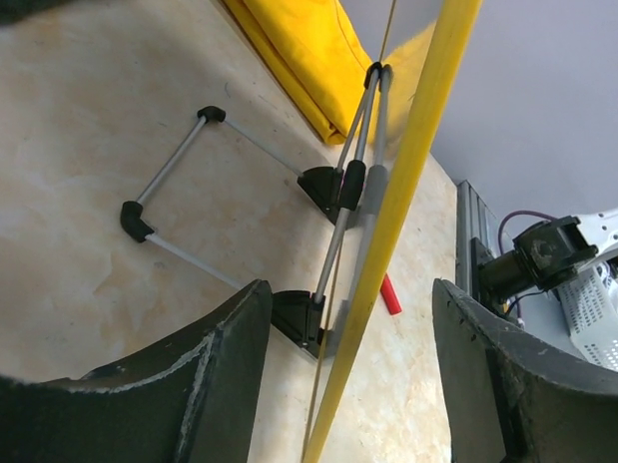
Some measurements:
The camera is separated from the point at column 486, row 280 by 0.619 metres.
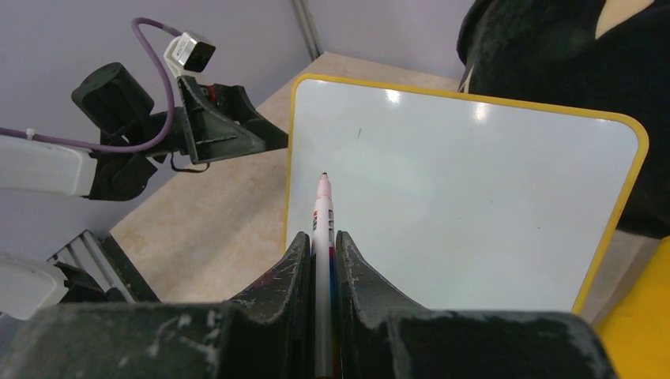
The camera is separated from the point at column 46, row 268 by 0.423 metres.
